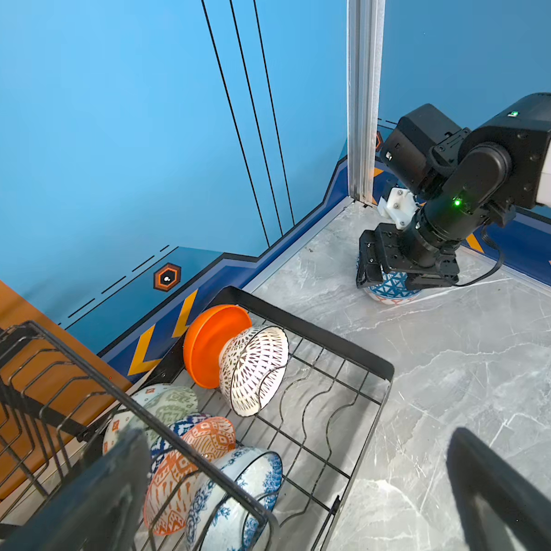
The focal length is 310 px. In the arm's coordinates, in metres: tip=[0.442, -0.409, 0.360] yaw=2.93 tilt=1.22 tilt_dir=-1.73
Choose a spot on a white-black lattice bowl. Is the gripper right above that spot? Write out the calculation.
White-black lattice bowl: at (254, 357)
Where the gripper would land: (333, 542)
Offset right in the picture ≈ -0.087 m
Offset up in the picture ≈ 0.171 m
Picture right, in the arm's axes = (cos(yaw), sin(yaw)) = (cos(2.93), sin(2.93)) = (-0.978, 0.210)
Picture up, in the arm's axes = (-sin(yaw), cos(yaw)) = (-0.210, -0.978)
Move = offset right × picture right + offset up × picture up = -0.087 × (-0.978, 0.210) + 0.171 × (-0.210, -0.978) = (0.049, -0.186) m
Target = tip + move = (0.442, -0.409) + (0.049, -0.186) = (0.491, -0.595) m
Distance to move = √(0.049² + (-0.186)²) = 0.192 m
Lined up (within 0.02 m)? 0.192 ≥ 0.02, so no
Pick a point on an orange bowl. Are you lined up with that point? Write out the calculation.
Orange bowl: at (220, 322)
Where the gripper would land: (333, 542)
Offset right in the picture ≈ -0.137 m
Offset up in the picture ≈ 0.218 m
Picture right, in the arm's axes = (cos(yaw), sin(yaw)) = (cos(2.93), sin(2.93)) = (-0.978, 0.210)
Picture up, in the arm's axes = (-sin(yaw), cos(yaw)) = (-0.210, -0.978)
Move = offset right × picture right + offset up × picture up = -0.137 × (-0.978, 0.210) + 0.218 × (-0.210, -0.978) = (0.088, -0.242) m
Target = tip + move = (0.442, -0.409) + (0.088, -0.242) = (0.530, -0.651) m
Distance to move = √(0.088² + (-0.242)²) = 0.258 m
Lined up (within 0.02 m)? 0.258 ≥ 0.02, so no
